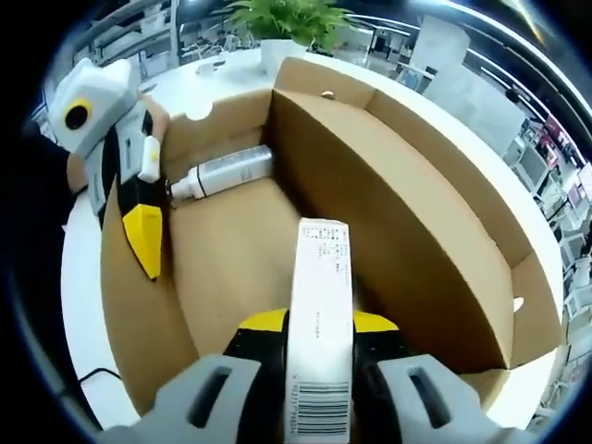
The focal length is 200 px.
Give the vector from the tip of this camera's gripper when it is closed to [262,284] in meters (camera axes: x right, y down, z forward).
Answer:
(-0.047, -0.010, 0.018)

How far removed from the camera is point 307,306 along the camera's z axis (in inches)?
3.19

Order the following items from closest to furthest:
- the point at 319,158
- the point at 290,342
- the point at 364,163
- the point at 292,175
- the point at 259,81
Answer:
the point at 290,342
the point at 364,163
the point at 319,158
the point at 292,175
the point at 259,81

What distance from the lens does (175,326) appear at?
0.10m

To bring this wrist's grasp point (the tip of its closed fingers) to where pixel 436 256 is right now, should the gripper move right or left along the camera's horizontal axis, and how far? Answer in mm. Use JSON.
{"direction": "right", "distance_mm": 53}

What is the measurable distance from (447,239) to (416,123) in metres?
0.18

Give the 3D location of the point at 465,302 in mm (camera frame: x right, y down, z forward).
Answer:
(79, 38, 68)

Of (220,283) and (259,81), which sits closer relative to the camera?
(220,283)

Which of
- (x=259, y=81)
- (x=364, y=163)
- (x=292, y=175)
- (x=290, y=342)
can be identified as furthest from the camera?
(x=259, y=81)

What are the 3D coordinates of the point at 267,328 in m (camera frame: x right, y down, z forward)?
(-0.019, 0.049, 0.082)

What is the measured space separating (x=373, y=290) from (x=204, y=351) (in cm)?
13.8

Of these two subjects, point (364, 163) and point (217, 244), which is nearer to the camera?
point (364, 163)

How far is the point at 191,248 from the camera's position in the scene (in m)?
0.15

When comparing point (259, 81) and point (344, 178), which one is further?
point (259, 81)

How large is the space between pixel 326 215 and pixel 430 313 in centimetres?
10.8

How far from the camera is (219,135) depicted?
0.16 m

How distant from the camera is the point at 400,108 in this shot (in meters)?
0.20

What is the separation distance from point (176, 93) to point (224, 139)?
1.705 ft

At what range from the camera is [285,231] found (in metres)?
0.17

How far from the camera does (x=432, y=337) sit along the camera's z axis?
9.1 centimetres

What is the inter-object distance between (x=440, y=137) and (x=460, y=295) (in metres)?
0.19

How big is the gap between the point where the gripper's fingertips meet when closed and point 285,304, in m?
0.03

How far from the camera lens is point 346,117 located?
15.8cm

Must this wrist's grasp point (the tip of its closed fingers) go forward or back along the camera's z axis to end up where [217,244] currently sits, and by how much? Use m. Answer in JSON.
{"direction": "forward", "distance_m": 0.031}

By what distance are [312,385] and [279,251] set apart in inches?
4.52

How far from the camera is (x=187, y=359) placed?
8.8 centimetres

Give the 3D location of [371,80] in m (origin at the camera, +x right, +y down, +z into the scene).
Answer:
(0.225, -0.519, 0.526)
